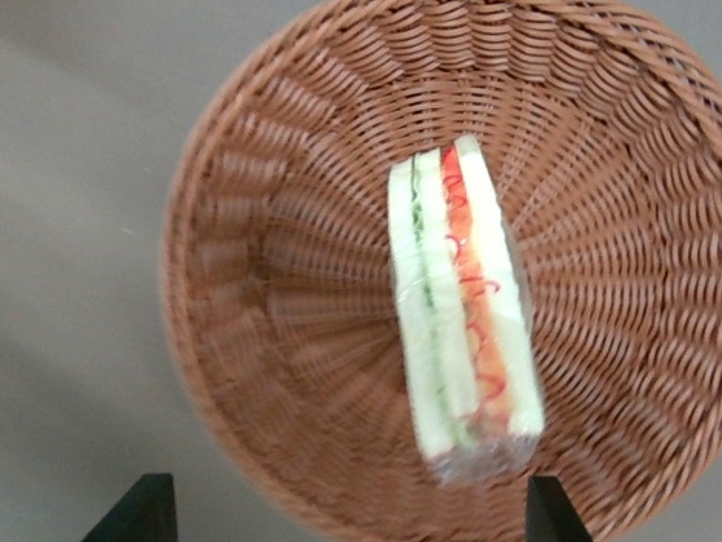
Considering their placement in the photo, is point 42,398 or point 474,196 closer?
point 474,196

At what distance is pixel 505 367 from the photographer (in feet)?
0.723

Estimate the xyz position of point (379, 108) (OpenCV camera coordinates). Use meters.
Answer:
(0.010, -0.084, 0.314)

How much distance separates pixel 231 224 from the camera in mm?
319

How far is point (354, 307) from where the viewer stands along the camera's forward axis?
33.4 centimetres

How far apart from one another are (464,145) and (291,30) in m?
0.094

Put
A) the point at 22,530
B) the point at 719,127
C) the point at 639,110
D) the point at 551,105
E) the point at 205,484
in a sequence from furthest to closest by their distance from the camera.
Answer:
the point at 22,530 > the point at 205,484 > the point at 551,105 > the point at 639,110 > the point at 719,127

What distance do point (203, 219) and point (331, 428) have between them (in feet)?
0.451

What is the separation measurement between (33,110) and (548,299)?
1.020 ft

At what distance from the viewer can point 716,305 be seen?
0.904 feet

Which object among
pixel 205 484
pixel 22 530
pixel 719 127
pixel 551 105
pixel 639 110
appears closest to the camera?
pixel 719 127

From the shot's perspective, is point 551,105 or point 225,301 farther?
point 225,301

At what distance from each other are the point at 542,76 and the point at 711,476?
0.811 ft

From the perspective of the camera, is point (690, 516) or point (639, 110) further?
point (690, 516)

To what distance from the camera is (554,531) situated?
0.115 meters

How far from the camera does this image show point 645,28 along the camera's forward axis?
0.811 ft

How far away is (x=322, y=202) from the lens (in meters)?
0.327

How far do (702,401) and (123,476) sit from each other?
0.347m

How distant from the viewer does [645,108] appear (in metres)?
0.272

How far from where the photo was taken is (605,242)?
303 mm

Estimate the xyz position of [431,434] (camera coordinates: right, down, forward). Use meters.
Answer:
(0.026, 0.061, 0.217)

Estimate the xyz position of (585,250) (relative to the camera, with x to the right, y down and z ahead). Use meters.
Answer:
(0.118, -0.011, 0.305)

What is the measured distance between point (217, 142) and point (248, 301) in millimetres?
92
